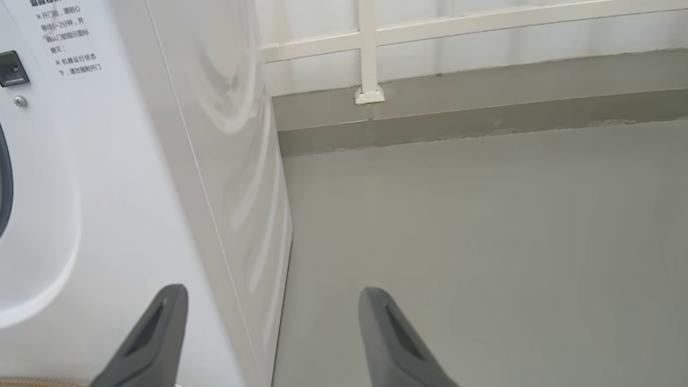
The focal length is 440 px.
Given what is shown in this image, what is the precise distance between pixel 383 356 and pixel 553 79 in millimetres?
1197

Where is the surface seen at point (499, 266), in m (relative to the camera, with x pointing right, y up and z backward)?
(0.235, -0.114, -0.718)

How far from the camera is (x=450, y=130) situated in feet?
3.563

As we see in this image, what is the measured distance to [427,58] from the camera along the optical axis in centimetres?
124.5

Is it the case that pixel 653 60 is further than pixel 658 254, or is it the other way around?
pixel 653 60

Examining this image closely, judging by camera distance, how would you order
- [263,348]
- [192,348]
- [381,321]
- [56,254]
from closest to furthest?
[381,321] → [56,254] → [192,348] → [263,348]

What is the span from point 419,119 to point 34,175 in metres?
0.883

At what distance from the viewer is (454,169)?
0.979 m

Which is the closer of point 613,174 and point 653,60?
point 613,174

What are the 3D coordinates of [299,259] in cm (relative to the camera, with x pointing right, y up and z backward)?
(-7.7, -11.8, -76.5)

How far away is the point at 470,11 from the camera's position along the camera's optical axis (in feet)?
3.572

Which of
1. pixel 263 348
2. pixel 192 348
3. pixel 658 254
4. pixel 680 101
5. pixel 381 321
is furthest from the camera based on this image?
pixel 680 101

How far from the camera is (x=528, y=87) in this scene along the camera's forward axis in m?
1.121

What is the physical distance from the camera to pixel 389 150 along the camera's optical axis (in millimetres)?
1083

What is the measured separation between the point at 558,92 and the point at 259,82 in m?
0.758

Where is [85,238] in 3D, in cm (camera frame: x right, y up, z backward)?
(-20.5, -3.5, -31.7)

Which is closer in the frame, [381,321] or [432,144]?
[381,321]

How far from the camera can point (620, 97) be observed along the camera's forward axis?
1.043 meters

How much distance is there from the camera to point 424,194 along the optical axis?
35.71 inches

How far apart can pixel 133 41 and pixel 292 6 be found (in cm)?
88.4

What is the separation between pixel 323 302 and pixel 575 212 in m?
0.459

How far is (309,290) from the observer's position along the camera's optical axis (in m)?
0.700

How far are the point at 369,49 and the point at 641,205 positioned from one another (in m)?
0.619
